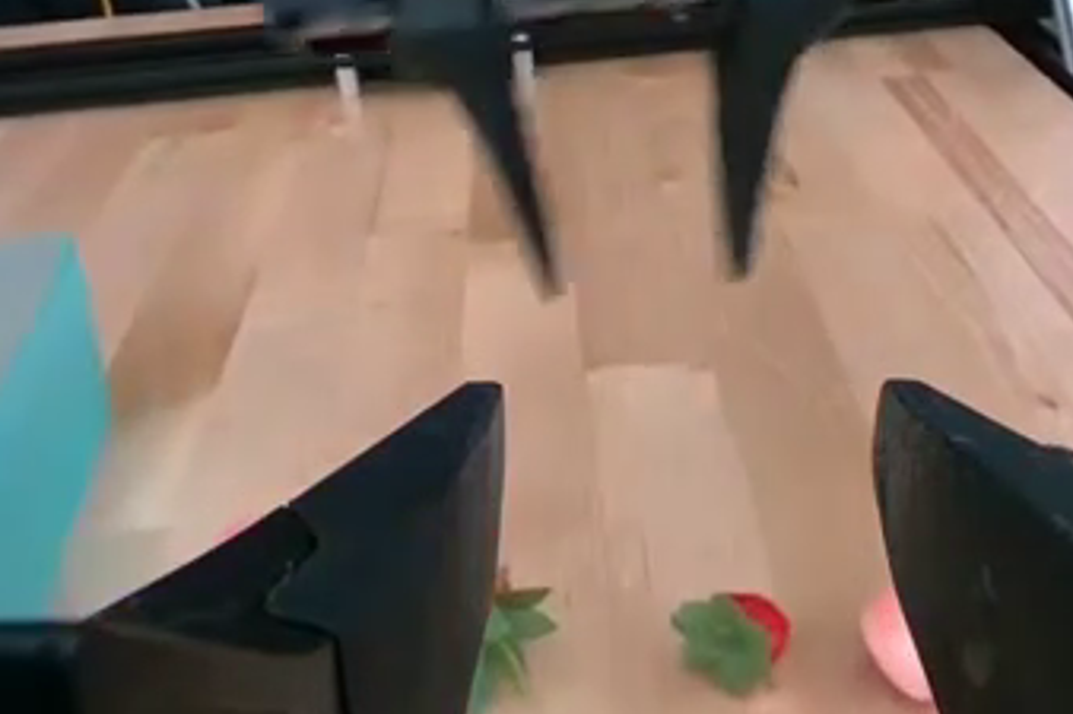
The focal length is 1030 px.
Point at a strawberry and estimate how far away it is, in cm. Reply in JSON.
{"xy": [731, 626], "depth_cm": 26.3}
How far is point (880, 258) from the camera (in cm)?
43.9
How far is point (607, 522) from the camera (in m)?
0.324
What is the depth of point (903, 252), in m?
0.443
